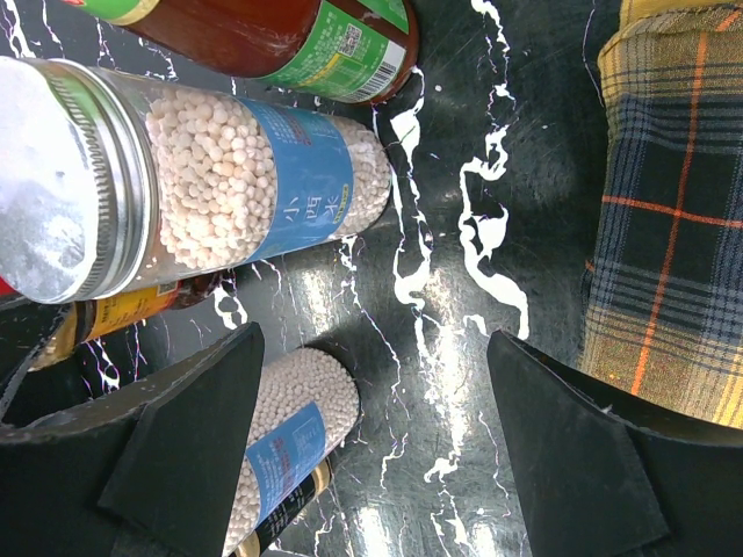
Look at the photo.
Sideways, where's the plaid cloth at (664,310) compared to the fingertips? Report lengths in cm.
About 10.1 centimeters to the right.
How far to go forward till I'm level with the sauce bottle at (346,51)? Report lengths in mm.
Looks like 80 millimeters.
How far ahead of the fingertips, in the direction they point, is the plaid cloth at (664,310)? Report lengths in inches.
About 0.4 inches along the axis.
